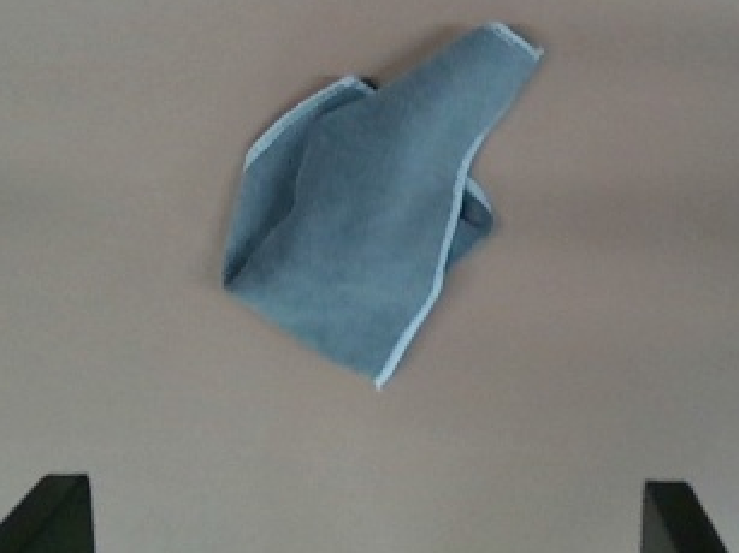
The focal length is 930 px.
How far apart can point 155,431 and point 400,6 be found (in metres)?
0.296

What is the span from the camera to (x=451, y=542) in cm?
62.3

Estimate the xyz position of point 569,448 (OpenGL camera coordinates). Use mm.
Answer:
(125, -106, -588)

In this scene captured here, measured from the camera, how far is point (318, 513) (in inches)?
24.13

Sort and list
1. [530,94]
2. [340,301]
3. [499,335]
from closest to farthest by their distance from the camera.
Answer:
[530,94]
[340,301]
[499,335]

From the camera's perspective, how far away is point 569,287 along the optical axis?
537 millimetres

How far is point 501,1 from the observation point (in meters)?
0.463

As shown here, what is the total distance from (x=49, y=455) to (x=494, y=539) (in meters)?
0.282

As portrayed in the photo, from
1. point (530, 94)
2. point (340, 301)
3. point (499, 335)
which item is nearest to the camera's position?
point (530, 94)

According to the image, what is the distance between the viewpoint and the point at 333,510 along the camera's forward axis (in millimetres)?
612

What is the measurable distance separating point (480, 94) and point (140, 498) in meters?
0.334

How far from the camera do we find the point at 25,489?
1.986 feet

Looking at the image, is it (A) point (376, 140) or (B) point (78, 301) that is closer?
(A) point (376, 140)

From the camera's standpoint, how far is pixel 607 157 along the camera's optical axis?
501mm

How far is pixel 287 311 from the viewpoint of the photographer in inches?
20.81

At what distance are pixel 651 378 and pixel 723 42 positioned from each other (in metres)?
0.209

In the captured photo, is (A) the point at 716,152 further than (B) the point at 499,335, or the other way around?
(B) the point at 499,335

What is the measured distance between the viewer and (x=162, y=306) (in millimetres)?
546

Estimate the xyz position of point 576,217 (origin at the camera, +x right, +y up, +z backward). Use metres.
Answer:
(0.116, 0.034, -0.518)

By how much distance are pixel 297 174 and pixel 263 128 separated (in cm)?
3.0

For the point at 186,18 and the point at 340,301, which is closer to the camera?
the point at 186,18

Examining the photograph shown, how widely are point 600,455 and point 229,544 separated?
0.793ft

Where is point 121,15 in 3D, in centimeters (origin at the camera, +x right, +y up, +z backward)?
(-12.5, 13.3, -46.9)
